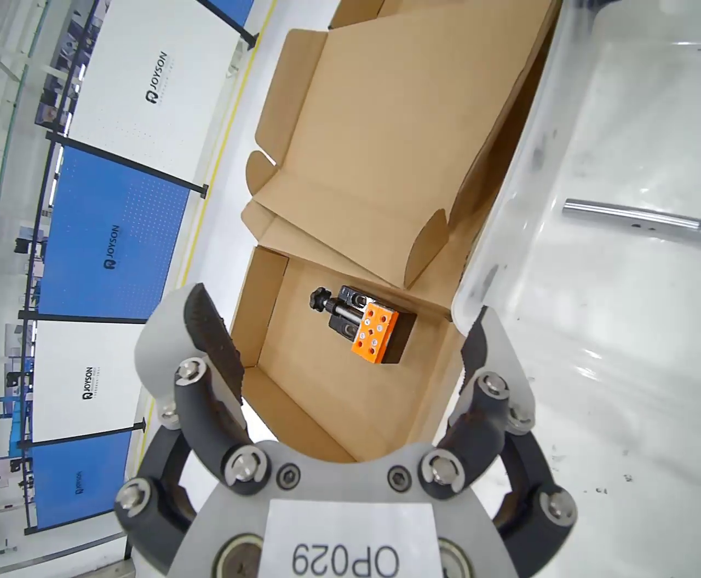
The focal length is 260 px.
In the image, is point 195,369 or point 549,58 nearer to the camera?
point 195,369

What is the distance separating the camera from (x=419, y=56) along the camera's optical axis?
253 mm

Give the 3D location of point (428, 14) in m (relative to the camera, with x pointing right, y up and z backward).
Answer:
(0.094, 0.290, -0.248)

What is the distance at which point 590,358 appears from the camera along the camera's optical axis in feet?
0.620

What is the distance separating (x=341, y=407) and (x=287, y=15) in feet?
9.224

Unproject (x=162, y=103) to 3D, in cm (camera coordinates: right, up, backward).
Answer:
(-140.1, 152.8, -197.1)

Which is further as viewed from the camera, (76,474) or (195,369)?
(76,474)

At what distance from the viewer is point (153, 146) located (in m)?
2.057

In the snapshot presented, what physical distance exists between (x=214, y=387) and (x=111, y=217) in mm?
2821

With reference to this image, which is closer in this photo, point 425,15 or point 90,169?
point 425,15

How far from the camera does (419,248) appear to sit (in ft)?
0.664

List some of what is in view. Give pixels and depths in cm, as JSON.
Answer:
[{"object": "black screw clamp", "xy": [366, 328], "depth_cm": 26.7}, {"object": "cardboard box", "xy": [307, 398], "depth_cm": 36.7}]

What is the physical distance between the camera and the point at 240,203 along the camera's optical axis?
6.458 feet

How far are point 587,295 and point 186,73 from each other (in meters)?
2.905

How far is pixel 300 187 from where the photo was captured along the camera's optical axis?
0.357 metres

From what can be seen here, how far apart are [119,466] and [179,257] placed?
7.827 ft

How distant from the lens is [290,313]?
41.9cm

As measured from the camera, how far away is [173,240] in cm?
249.2
